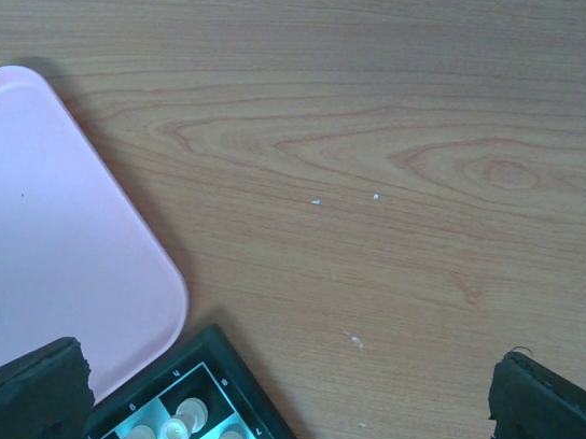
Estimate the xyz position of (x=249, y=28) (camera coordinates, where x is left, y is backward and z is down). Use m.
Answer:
(0.029, -0.275, -0.125)

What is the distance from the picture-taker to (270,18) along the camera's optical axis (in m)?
0.27

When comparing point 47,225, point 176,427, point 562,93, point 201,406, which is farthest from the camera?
point 47,225

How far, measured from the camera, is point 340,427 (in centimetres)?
23.8

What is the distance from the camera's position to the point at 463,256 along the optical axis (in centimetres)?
24.3

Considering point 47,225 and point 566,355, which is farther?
point 47,225

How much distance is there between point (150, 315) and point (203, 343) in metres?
0.04

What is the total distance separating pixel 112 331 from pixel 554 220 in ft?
0.88

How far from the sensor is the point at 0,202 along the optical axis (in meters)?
0.28

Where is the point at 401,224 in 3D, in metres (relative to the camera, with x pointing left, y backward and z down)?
(-0.063, -0.249, 0.003)

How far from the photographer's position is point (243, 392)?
23.1cm

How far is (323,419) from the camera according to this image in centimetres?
24.0

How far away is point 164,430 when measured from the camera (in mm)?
202

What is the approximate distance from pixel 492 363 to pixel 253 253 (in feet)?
0.49

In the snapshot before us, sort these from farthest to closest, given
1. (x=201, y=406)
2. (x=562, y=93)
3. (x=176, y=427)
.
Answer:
1. (x=562, y=93)
2. (x=201, y=406)
3. (x=176, y=427)

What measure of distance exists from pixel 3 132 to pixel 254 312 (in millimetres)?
210

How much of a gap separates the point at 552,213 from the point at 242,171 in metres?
0.18

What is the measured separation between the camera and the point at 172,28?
0.28 metres

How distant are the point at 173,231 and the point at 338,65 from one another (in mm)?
147

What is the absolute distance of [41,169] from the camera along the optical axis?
275 millimetres

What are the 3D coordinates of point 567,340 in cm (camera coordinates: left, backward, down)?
(-15.1, -23.1, 6.7)

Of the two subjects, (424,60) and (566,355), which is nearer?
(566,355)

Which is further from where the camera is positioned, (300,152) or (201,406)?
(300,152)
